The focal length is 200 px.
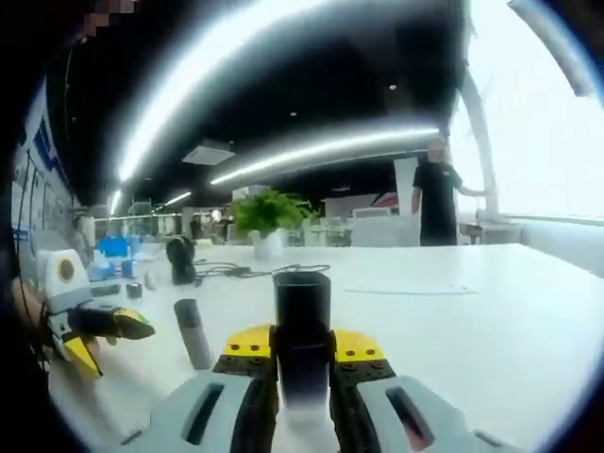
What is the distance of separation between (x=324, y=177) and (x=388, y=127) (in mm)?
2406

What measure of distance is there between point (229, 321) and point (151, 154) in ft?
13.84

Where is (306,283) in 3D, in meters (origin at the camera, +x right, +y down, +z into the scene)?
(-0.002, 0.024, 0.091)

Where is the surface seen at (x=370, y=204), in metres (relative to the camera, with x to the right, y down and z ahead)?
(1.554, -0.745, 5.019)

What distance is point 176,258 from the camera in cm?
47.6

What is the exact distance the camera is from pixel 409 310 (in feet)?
0.92

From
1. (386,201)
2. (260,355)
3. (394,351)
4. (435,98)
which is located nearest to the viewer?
(260,355)

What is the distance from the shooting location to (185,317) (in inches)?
6.27

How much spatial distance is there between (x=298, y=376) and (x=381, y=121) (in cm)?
375.1

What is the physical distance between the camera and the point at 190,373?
14.6cm

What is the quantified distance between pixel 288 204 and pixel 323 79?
2.15 meters

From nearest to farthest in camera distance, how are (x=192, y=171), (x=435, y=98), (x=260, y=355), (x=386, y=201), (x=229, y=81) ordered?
(x=260, y=355)
(x=229, y=81)
(x=435, y=98)
(x=192, y=171)
(x=386, y=201)

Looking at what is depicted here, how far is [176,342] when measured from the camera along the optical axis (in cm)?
20.2

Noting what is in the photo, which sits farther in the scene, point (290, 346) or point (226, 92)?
point (226, 92)

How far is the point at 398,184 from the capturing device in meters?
4.57

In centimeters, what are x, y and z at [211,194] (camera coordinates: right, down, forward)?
(-249.7, -96.2, 455.4)

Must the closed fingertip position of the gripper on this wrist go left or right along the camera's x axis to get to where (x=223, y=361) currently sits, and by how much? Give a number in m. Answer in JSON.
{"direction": "left", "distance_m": 0.049}

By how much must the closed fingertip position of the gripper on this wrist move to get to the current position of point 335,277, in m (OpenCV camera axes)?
(0.054, 0.063, 0.388)

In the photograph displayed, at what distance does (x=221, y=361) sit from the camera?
0.07 meters

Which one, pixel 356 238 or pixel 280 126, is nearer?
pixel 356 238

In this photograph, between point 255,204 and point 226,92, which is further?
point 226,92

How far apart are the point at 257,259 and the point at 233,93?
7.733 feet

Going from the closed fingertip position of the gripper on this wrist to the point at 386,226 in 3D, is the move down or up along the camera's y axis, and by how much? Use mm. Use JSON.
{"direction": "up", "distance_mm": 101}

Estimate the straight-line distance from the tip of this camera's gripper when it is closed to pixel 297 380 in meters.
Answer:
0.05

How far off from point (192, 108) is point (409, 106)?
3.26m

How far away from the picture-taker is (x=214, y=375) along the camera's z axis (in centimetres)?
5.6

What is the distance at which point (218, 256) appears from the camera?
964 mm
